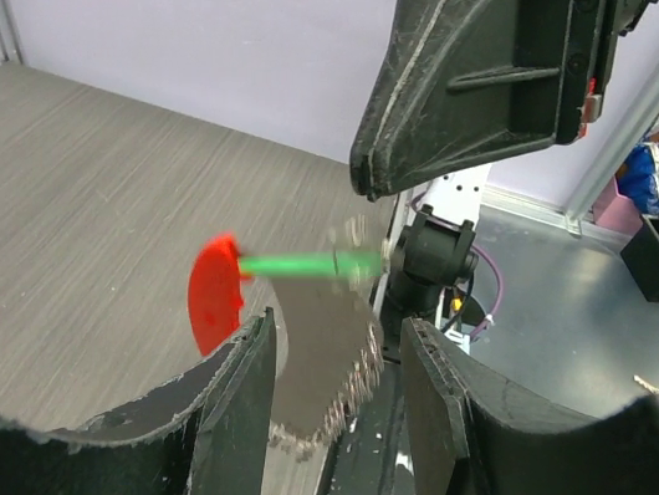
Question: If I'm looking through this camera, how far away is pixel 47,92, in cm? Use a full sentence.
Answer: Measured from the camera, pixel 47,92 is 81.8 cm away.

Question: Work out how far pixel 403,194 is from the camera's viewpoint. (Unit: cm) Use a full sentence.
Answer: Pixel 403,194 is at a depth of 78.9 cm.

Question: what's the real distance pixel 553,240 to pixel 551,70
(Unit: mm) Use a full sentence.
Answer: In the real scene, pixel 553,240 and pixel 551,70 are separated by 682 mm, point to point.

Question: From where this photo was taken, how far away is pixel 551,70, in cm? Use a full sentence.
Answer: Measured from the camera, pixel 551,70 is 15.3 cm away.

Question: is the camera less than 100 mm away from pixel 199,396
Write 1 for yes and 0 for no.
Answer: 1

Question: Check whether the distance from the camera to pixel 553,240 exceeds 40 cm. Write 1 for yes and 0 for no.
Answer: 1

